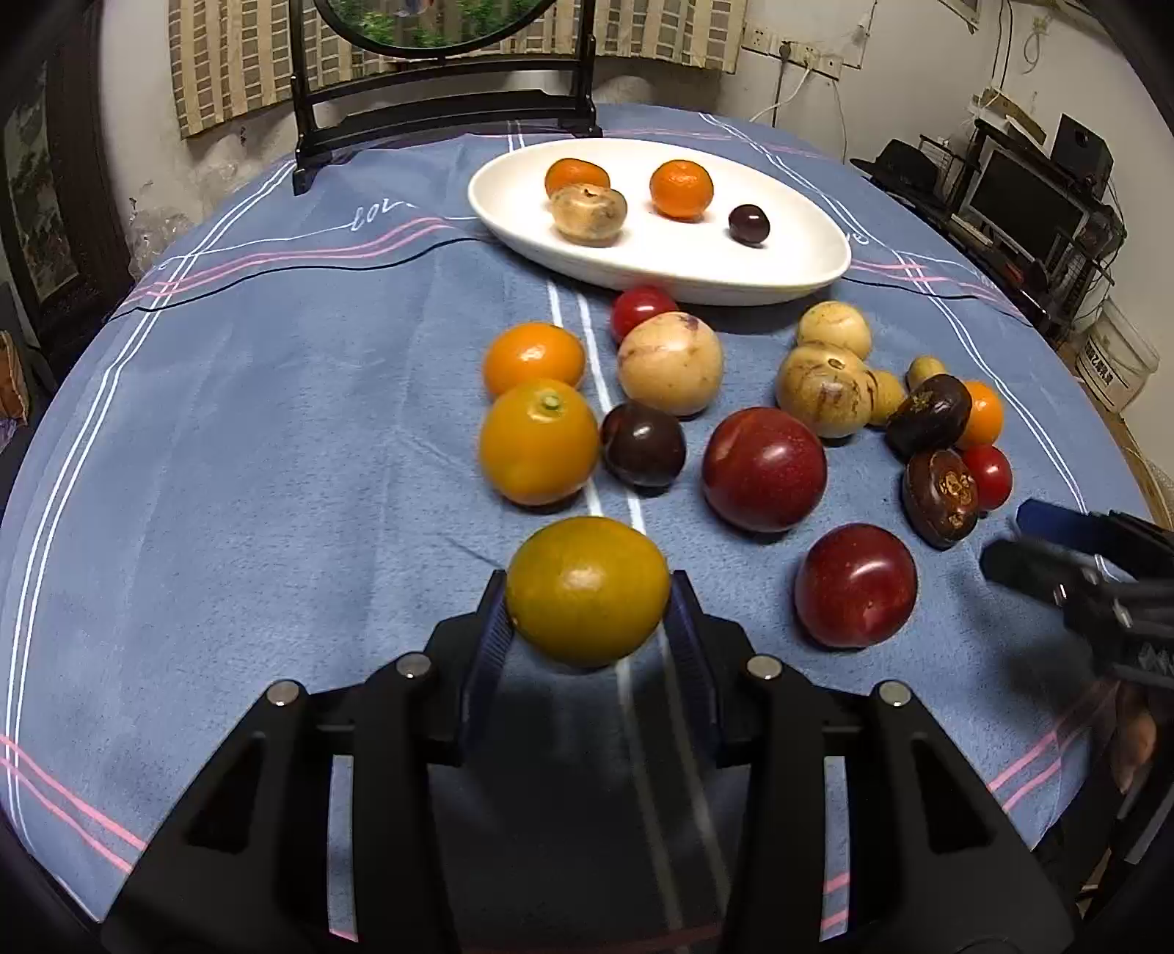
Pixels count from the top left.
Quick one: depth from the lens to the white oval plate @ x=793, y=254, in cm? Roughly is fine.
27 cm.

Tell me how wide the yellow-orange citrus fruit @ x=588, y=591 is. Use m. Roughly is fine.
0.04 m.

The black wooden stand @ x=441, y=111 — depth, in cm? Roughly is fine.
39 cm.

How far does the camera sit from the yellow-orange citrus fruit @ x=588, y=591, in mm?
96 mm.

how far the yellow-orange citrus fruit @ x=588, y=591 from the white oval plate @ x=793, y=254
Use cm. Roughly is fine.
28 cm.

